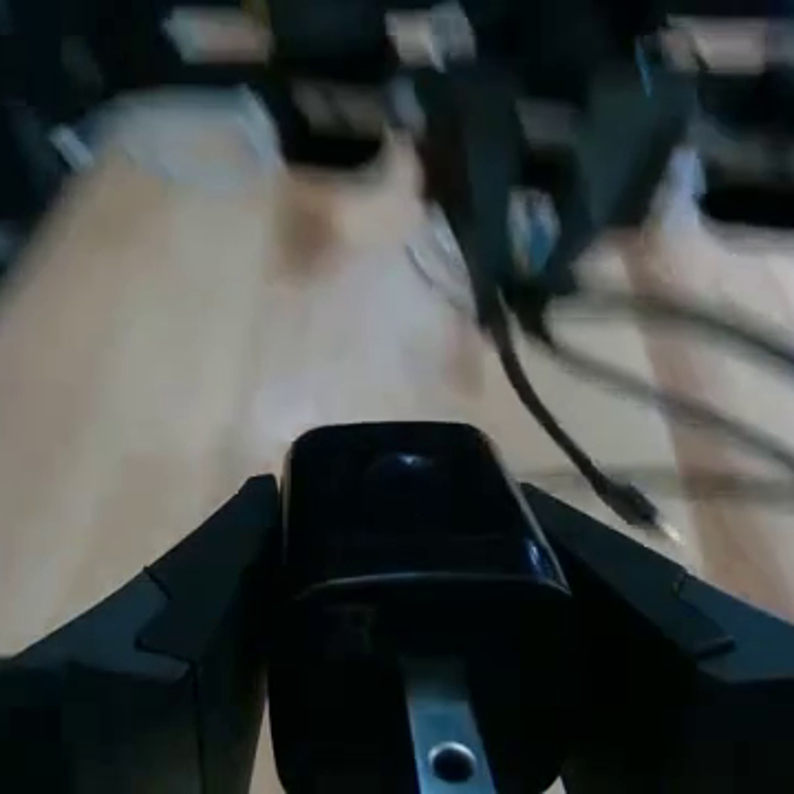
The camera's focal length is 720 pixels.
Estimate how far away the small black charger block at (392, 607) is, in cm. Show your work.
Real size ≈ 2.9 cm
Edges: (279, 607), (572, 607)
Size in pixels = 572 − 279 = 293 px
Depth = focal length × real size ÷ size in pixels = 720 × 2.9 ÷ 293 = 7.1 cm
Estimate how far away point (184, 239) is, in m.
0.49
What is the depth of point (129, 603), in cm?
6.7
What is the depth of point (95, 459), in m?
0.37
